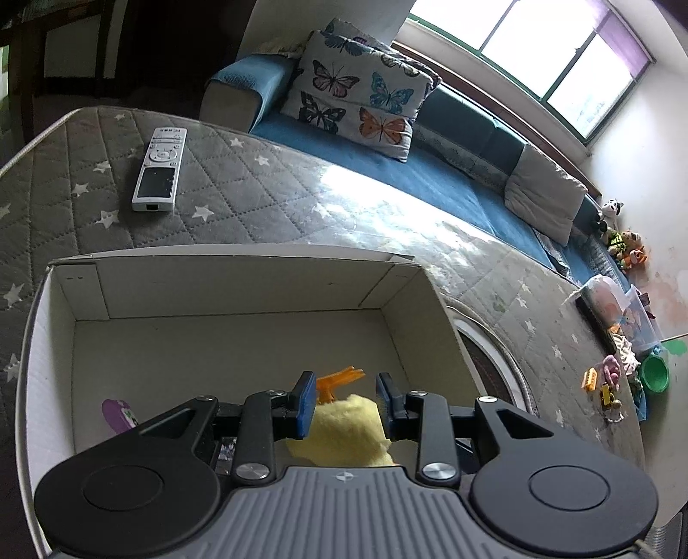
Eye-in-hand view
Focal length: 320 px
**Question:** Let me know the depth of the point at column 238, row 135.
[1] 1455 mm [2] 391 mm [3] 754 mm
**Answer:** [2]

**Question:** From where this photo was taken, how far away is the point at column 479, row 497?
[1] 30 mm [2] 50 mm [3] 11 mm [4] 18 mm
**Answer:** [2]

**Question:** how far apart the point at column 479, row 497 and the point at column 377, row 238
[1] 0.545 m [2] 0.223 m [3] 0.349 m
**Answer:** [3]

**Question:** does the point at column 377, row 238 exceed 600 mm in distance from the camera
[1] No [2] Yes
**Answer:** [1]

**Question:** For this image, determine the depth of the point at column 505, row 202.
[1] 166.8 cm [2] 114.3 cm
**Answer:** [1]

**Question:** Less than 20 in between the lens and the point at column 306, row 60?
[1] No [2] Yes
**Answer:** [1]

